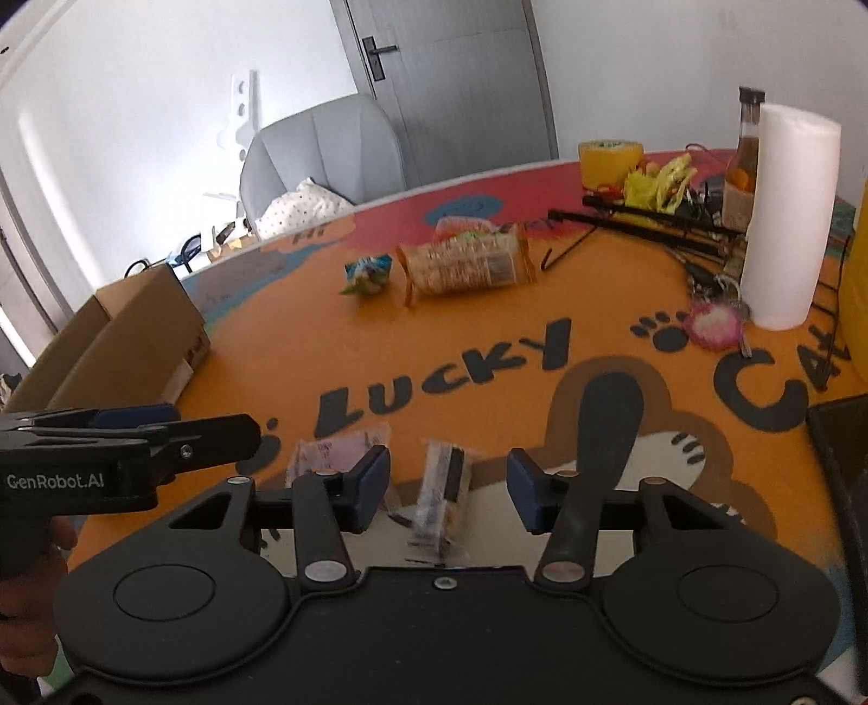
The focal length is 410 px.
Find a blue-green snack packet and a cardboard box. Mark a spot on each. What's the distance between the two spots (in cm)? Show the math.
Blue-green snack packet: pixel (369, 273), depth ≈ 33.7 cm
Cardboard box: pixel (134, 346), depth ≈ 25.9 cm
Difference in the image plane ≈ 19.8 cm
Depth difference = 33.7 - 25.9 = 7.8 cm
Total distance = sqrt(difference in the image plane^2 + depth difference^2) = sqrt(19.8^2 + 7.8^2) = 21.3 cm
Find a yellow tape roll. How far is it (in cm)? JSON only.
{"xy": [607, 160], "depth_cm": 39.5}
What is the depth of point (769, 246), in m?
0.191
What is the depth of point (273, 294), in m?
0.415
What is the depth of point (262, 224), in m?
0.942
